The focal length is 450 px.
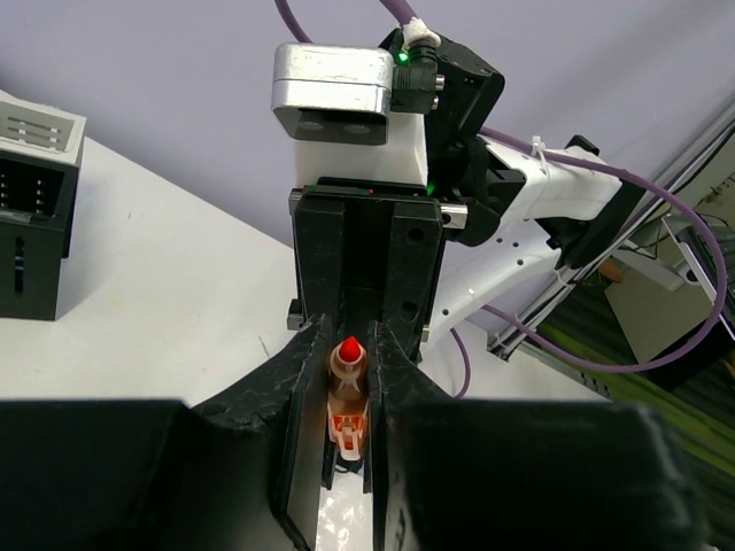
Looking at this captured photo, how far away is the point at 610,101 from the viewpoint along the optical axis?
23.35 inches

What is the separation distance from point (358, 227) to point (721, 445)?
142.45 inches

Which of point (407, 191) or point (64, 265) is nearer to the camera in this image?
point (407, 191)

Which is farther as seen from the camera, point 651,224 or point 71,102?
point 71,102

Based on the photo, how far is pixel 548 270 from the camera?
51.1cm

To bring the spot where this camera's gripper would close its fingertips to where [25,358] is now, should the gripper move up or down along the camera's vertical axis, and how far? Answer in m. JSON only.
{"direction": "down", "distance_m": 0.060}

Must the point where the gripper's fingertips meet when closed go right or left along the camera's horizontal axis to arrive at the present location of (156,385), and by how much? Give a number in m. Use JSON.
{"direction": "left", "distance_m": 0.219}

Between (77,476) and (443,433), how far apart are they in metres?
0.03

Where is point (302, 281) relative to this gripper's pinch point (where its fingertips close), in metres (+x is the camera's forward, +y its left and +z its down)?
(0.047, 0.022, -0.016)

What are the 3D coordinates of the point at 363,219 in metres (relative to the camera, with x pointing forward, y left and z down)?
(0.197, 0.002, -0.026)

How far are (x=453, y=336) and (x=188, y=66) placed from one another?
61.0 cm

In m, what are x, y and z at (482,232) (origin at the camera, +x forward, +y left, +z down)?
(0.322, -0.082, -0.034)

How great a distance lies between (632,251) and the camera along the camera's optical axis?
732 millimetres

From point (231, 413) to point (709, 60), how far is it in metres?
0.71

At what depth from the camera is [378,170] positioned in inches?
7.75

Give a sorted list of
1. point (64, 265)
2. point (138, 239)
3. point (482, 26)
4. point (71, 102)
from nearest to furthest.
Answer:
point (64, 265) < point (482, 26) < point (138, 239) < point (71, 102)

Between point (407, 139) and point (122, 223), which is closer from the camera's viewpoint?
point (407, 139)

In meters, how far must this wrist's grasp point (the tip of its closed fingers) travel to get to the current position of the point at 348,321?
0.07

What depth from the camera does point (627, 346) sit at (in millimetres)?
3223

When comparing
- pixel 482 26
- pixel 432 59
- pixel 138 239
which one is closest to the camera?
pixel 432 59

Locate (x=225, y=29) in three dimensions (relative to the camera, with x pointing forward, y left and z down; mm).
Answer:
(638, 203, -358)

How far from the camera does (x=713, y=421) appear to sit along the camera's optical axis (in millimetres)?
3014

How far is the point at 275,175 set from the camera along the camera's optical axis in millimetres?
744

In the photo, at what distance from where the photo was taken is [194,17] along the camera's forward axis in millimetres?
638

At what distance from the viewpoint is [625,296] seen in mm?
3505

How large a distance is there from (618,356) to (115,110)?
3.21 m

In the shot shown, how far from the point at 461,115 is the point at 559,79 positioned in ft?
1.43
